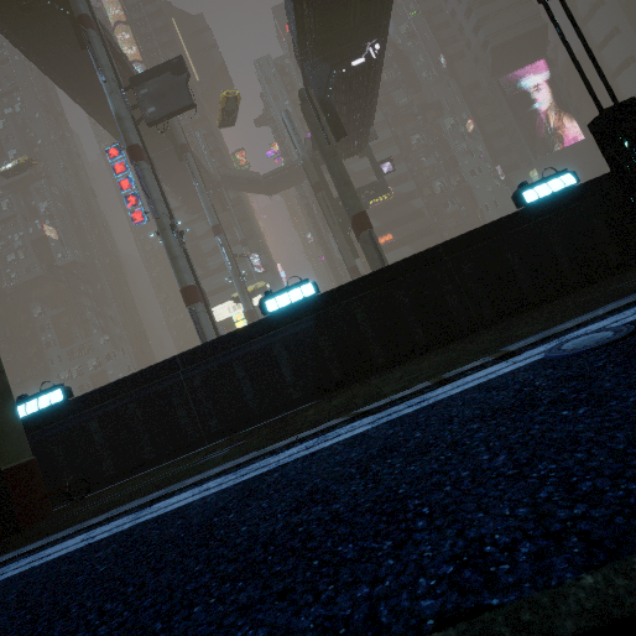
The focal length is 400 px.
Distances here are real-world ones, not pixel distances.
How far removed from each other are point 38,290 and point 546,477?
81620 millimetres

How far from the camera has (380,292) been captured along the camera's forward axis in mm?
8126

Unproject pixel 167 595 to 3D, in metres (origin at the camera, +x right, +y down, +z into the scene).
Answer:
(-0.80, 1.48, 2.12)

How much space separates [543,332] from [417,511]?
415 cm

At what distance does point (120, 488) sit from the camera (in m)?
7.20

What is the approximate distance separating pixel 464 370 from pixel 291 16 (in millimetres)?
26890

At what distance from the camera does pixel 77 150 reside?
77.3 meters

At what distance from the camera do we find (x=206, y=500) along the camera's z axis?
378 centimetres

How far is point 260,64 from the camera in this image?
6431 cm

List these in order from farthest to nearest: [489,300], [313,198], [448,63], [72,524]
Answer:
1. [448,63]
2. [313,198]
3. [489,300]
4. [72,524]

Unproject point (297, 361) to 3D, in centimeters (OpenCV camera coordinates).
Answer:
(-42, 89, 812)

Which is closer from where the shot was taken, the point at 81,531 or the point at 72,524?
the point at 81,531

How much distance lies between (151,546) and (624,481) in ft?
10.2

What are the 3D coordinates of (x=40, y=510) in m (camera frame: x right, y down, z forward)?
(-5.10, 3.52, 7.27)

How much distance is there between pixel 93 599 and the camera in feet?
8.19

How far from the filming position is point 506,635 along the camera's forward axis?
3.51 ft

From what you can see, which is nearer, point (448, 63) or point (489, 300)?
point (489, 300)

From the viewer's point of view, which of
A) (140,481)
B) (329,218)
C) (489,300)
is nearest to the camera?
(140,481)

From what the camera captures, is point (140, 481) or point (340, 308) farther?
point (340, 308)

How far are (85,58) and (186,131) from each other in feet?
108

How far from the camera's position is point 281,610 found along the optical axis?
158 centimetres

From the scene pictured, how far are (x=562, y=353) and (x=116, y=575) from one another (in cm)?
397

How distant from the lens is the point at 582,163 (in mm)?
60476
